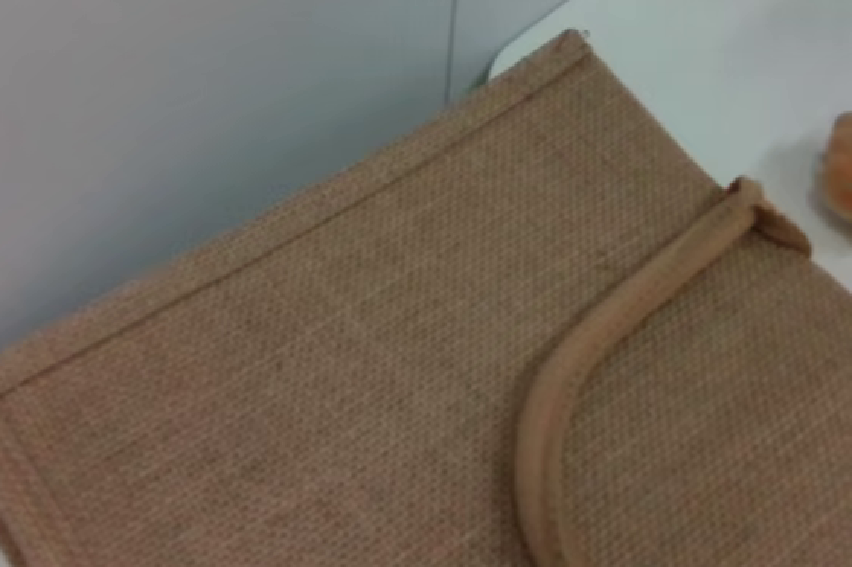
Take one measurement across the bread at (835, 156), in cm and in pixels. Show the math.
Actual size ≈ 3.3 cm
Edges: (835, 124), (835, 212)
Size in the image = 212 - 124 = 88 px
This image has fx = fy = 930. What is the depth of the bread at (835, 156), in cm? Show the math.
Distance = focal length * actual size / size in the image = 930 * 3.3 / 88 = 34.9 cm
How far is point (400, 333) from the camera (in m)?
0.28
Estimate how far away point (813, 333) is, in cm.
29.3
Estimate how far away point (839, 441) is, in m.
0.27
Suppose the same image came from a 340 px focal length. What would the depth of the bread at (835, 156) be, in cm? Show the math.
Distance = focal length * actual size / size in the image = 340 * 3.3 / 88 = 12.8 cm
